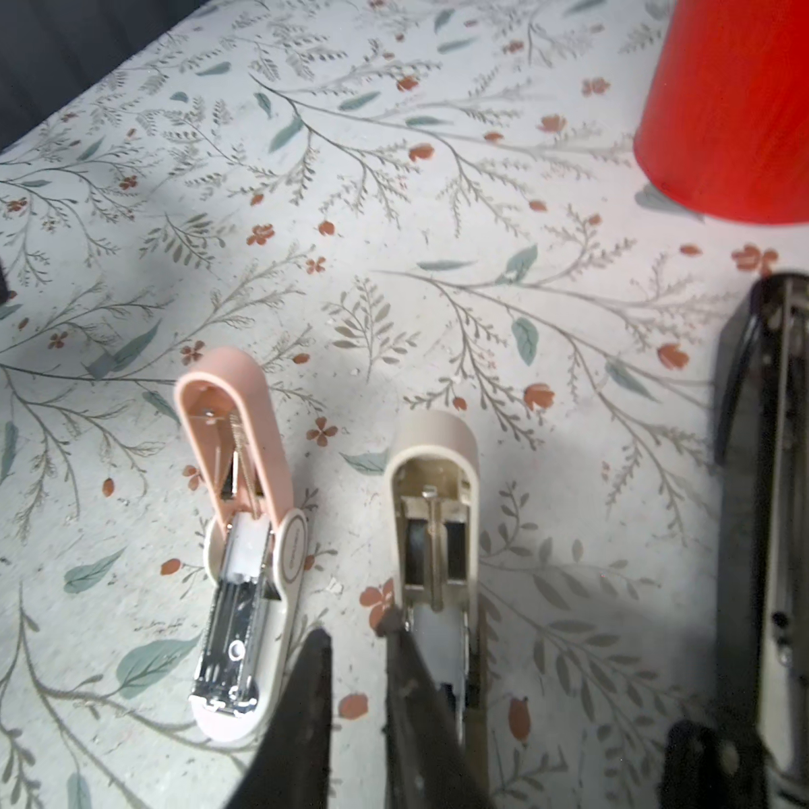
[request] How far must you still advance to be level with the open beige stapler at (433, 491)?
[reply] Still 25 mm.
[request] What direction, left or right, puts the gripper in line with the open beige stapler at (433, 491)?
[reply] My answer: right.
